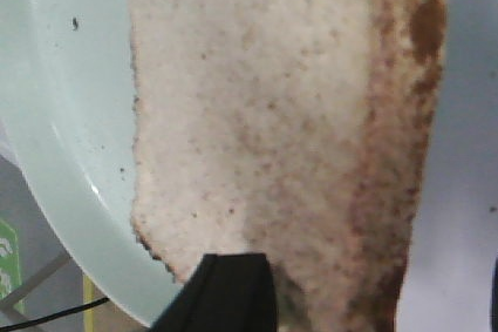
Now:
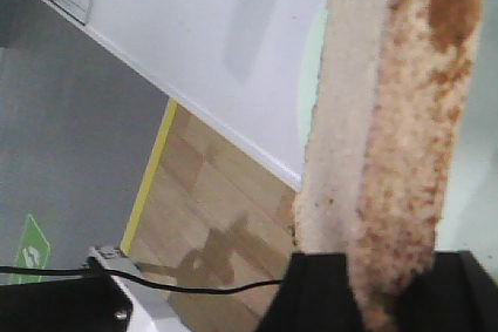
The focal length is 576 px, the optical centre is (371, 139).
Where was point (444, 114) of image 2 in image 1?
moved
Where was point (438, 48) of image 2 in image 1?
moved
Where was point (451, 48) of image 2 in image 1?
moved
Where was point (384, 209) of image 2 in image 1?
moved
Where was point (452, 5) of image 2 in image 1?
moved
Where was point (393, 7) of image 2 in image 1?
moved
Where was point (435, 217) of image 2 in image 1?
moved
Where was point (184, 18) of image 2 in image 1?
out of view
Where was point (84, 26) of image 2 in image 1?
out of view
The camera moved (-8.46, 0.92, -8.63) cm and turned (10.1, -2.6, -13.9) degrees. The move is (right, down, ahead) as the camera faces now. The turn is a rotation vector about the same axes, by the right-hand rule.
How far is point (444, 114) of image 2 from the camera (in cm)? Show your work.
Same point in image 1: it moved, so can't triangulate
Depth: about 10.2 cm
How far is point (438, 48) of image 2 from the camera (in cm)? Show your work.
Same point in image 1: it moved, so can't triangulate
Depth: about 9.8 cm
